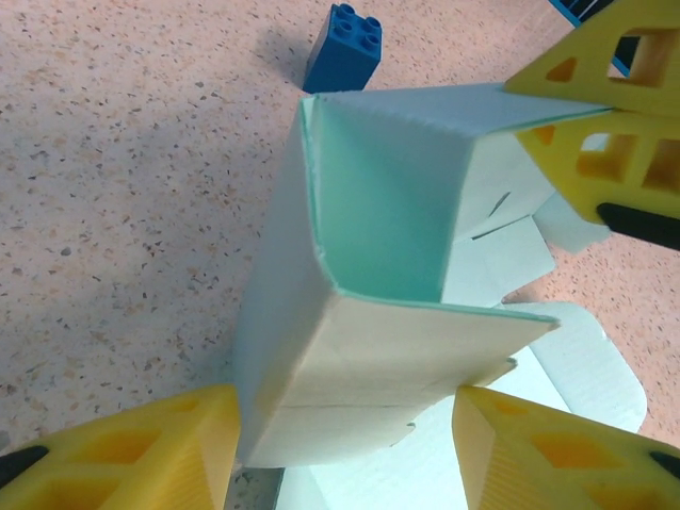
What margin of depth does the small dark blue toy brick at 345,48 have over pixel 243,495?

8.0 cm

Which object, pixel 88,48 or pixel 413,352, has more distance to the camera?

pixel 88,48

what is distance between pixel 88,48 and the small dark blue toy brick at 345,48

12.5 cm

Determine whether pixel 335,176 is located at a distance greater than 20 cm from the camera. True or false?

false

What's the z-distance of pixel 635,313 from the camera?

28.1 cm

